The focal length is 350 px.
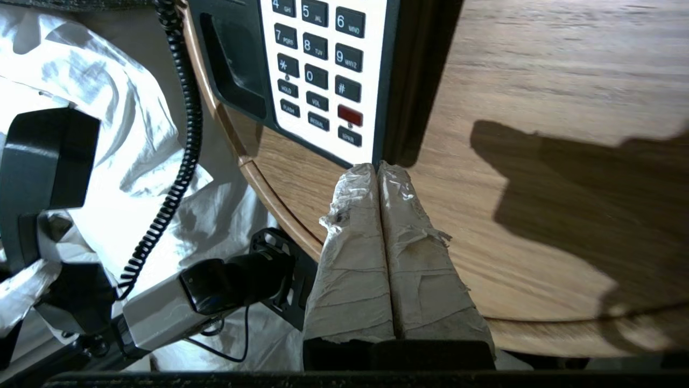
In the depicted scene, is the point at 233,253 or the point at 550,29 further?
the point at 233,253

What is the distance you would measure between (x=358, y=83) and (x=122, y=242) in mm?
683

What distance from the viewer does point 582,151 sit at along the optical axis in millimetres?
143

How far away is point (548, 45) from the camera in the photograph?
13.7 centimetres

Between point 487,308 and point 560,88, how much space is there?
0.424 ft

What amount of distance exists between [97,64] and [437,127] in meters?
0.514

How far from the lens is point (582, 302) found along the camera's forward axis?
0.167 m

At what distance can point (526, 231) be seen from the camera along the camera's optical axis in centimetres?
17.3

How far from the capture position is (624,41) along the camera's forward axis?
0.399 ft

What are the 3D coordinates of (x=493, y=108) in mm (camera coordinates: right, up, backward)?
(70, 40, -160)

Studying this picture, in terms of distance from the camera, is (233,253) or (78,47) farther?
(233,253)

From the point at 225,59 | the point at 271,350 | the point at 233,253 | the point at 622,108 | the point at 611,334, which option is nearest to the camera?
the point at 622,108

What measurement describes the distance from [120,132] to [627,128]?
615 mm

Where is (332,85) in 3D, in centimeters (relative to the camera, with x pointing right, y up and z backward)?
(-0.5, 5.4, -17.1)

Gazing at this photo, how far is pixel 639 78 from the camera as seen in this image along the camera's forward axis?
0.402 feet

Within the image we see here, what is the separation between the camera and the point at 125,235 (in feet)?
2.173

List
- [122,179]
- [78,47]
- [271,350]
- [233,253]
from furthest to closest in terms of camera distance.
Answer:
[271,350], [233,253], [122,179], [78,47]

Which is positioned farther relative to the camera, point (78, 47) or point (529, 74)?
point (78, 47)

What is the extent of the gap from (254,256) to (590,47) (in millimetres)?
545

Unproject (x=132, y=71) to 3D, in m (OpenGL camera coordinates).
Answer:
(-0.305, 0.180, -0.501)

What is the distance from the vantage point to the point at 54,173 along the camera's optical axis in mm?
203

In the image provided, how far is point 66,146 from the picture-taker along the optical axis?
7.95 inches

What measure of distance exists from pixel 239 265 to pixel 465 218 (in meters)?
0.441
